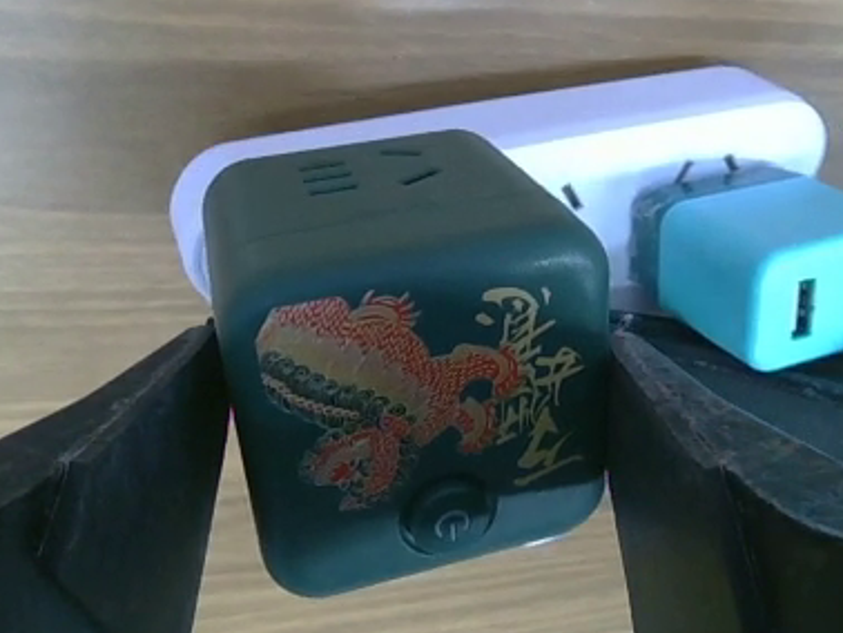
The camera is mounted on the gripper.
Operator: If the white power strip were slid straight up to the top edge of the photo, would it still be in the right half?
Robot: Yes.
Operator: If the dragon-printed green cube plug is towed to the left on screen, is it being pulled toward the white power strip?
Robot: No.
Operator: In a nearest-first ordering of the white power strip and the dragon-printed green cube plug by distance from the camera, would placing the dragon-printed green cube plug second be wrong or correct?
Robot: Wrong.
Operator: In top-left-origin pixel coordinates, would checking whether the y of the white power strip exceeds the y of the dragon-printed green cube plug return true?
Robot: No.
